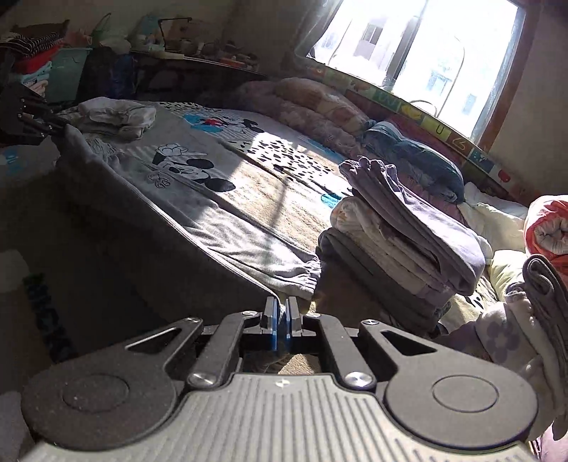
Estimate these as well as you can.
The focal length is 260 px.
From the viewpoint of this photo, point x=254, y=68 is 1699 mm away.
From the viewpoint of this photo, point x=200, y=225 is 382 mm away.
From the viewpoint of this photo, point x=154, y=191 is 403 mm away.
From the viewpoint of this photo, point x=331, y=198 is 673 mm away.
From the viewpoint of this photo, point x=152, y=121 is 636 mm away.
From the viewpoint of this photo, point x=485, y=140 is 1147 mm away.
